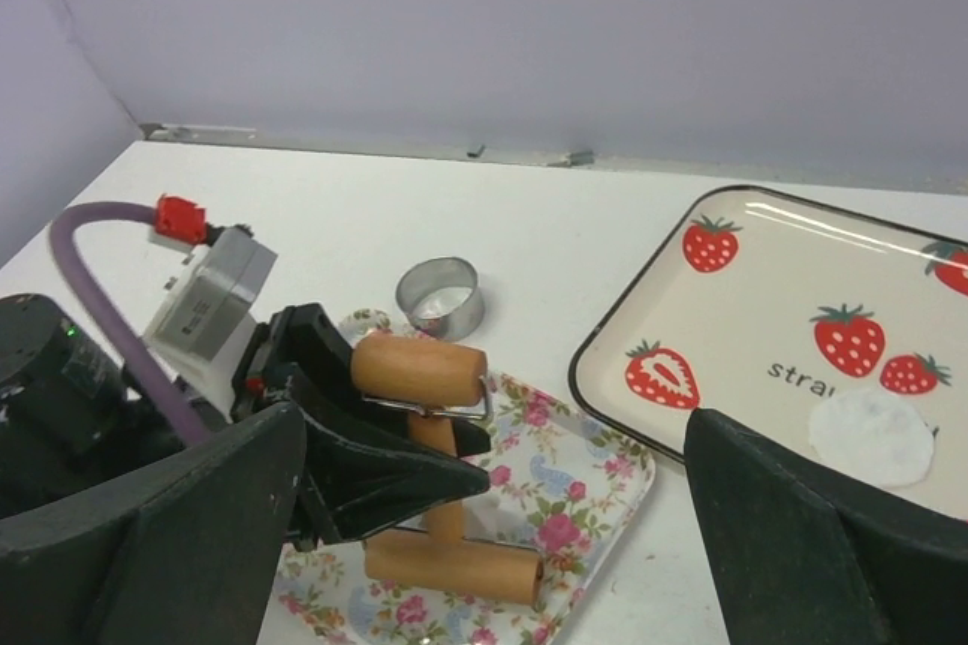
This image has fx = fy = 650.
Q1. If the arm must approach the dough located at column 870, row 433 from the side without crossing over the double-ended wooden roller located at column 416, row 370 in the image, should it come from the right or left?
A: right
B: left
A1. A: right

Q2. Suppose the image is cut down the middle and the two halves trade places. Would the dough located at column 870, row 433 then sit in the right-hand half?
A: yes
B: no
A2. B: no

